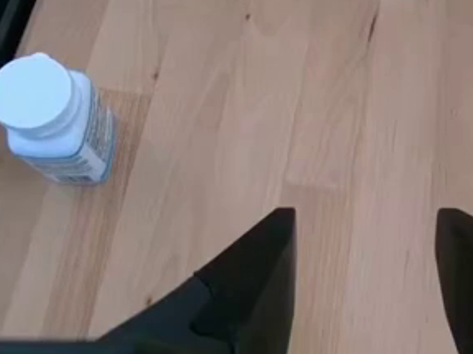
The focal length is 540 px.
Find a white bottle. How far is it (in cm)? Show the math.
Location: (53, 117)
Endpoints: (26, 160), (85, 77)
Size in pixels = √((85 − 26)² + (160 − 77)²) = 102 px
True size ≈ 5.2 cm
Depth = focal length × true size ÷ size in pixels = 540 × 5.2 ÷ 102 = 27.5 cm
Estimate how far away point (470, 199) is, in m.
0.348
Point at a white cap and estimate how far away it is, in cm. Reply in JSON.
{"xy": [32, 86], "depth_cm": 26.1}
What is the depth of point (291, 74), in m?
0.367
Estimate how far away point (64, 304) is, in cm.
30.6
